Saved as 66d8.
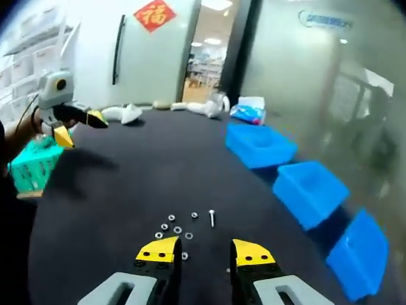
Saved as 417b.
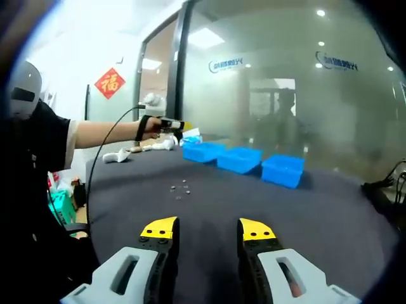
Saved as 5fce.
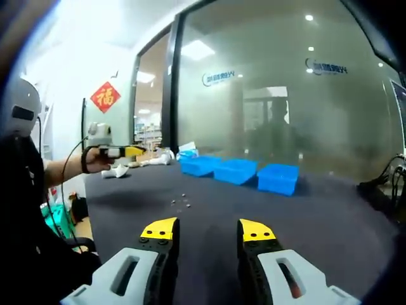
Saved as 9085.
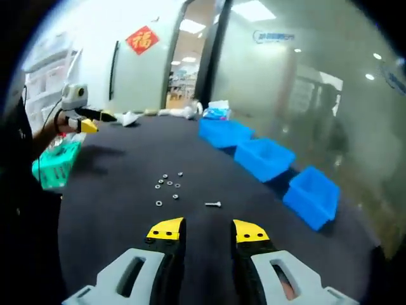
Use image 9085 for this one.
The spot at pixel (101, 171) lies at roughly 21.1 cm from the camera.
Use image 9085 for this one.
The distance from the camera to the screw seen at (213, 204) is 21.2 cm.
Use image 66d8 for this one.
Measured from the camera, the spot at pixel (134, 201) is 20.0 cm away.
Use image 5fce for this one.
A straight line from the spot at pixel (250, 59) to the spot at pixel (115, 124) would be 170.8 cm long.
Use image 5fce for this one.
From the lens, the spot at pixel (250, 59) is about 57.9 cm away.
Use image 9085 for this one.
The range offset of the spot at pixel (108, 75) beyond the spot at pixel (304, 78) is 69.0 cm.
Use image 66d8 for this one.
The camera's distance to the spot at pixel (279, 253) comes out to 16.0 cm.
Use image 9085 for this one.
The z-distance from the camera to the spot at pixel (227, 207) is 21.3 cm.
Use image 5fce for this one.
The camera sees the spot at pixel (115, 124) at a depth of 143.0 cm.
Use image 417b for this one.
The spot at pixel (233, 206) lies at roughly 25.0 cm from the camera.
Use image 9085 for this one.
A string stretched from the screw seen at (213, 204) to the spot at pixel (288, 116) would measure 47.6 cm.
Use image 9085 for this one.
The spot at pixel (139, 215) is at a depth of 16.4 cm.
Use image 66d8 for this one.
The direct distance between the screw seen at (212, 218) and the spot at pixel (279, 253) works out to 10.8 cm.
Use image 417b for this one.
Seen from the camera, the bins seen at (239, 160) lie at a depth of 41.1 cm.
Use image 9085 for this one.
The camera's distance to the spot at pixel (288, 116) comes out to 46.8 cm.
